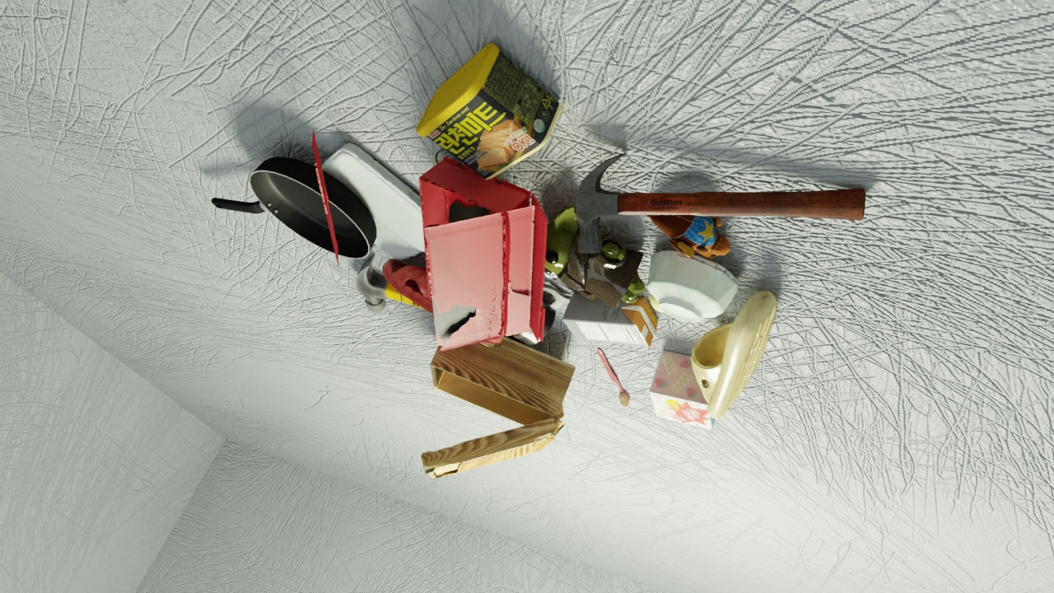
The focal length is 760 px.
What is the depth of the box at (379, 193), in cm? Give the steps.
Opposite edges: (344, 144), (420, 252)
True span across the view ≈ 19.8 cm
Span in pixels = √((420 - 344)² + (252 - 144)²) = 132 px
Distance from the camera = focal length × true span / span in pixels = 760 × 19.8 / 132 = 114.0 cm
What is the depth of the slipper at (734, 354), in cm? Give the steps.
Opposite edges: (776, 299), (706, 409)
True span across the view ≈ 17.9 cm
Span in pixels = √((776 - 706)² + (409 - 299)²) = 130 px
Distance from the camera = focal length × true span / span in pixels = 760 × 17.9 / 130 = 104.6 cm
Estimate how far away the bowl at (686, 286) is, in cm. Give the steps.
Opposite edges: (646, 286), (738, 286)
True span across the view ≈ 11.7 cm
Span in pixels = 738 - 646 = 92 px
Distance from the camera = focal length × true span / span in pixels = 760 × 11.7 / 92 = 96.7 cm
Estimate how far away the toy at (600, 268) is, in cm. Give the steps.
Opposite edges: (548, 226), (644, 291)
True span across the view ≈ 15.2 cm
Span in pixels = √((644 - 548)² + (291 - 226)²) = 116 px
Distance from the camera = focal length × true span / span in pixels = 760 × 15.2 / 116 = 99.6 cm
